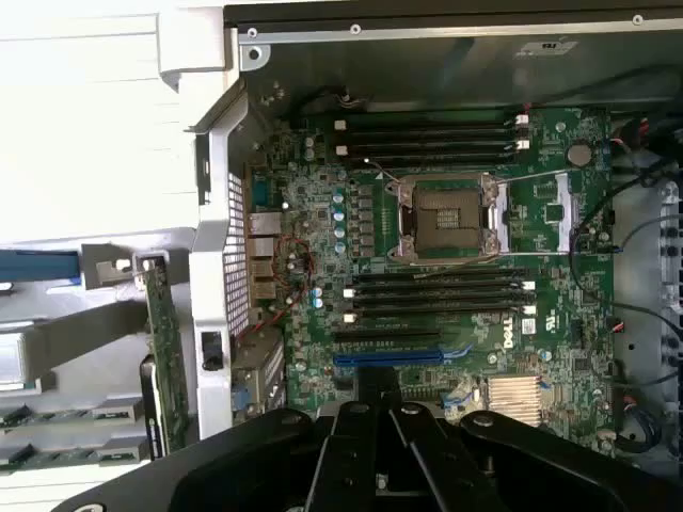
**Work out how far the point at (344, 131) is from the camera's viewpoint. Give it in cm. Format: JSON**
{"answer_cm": 34.7}

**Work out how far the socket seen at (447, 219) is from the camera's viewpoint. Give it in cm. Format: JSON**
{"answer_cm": 35.7}

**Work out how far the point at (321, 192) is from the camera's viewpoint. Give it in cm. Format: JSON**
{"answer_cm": 36.0}

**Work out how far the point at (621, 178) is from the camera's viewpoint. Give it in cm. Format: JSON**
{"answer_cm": 37.7}

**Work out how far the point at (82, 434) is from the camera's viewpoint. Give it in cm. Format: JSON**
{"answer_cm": 37.0}

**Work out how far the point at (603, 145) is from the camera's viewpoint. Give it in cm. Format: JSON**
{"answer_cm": 36.0}

